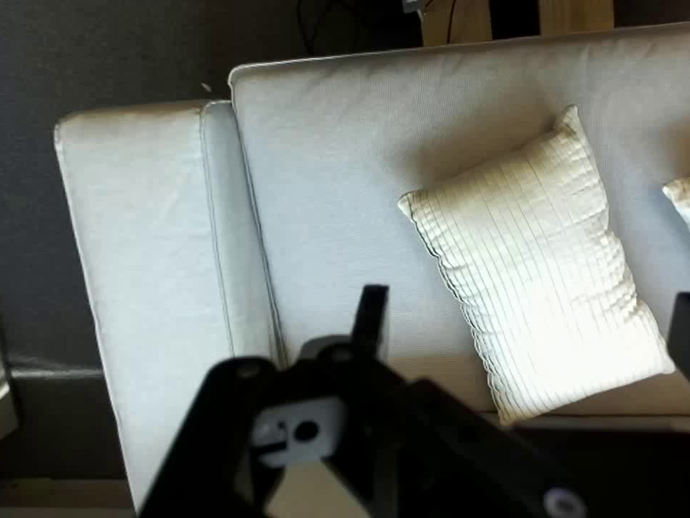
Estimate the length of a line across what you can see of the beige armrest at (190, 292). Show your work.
Physical size ≈ 27.5 cm
Edges: (92, 314), (266, 276)
Size in the image = √((266 - 92)² + (314 - 276)²) = 178 px
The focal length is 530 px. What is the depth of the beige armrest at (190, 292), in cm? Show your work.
Distance = focal length × physical size / size in the image = 530 × 27.5 / 178 = 81.9 cm
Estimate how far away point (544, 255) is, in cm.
73.1
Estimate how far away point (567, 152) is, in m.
0.71
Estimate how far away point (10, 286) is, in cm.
152.9
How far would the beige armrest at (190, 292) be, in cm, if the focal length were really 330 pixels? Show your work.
Distance = focal length × physical size / size in the image = 330 × 27.5 / 178 = 51.0 cm
